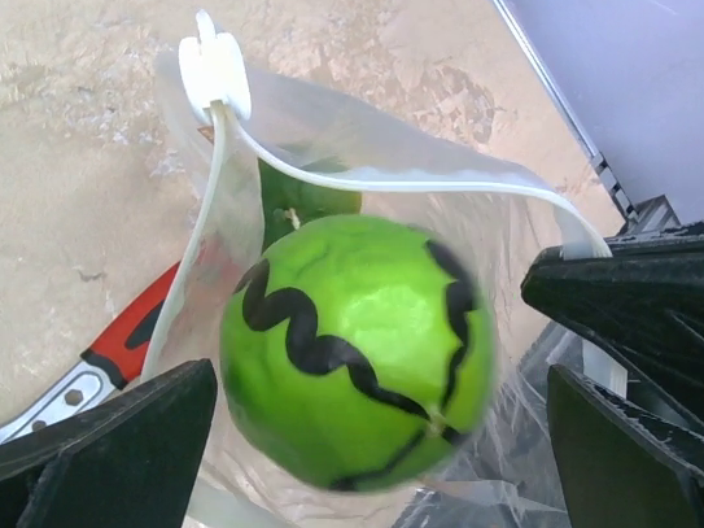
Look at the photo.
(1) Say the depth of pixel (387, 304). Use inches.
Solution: 5.5 inches
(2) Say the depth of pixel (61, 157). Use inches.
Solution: 13.5 inches
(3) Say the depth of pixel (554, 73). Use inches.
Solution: 23.6 inches
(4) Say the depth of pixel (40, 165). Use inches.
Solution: 13.3 inches
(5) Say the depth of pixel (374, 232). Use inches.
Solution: 6.1 inches
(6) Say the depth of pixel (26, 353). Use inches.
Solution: 12.4 inches
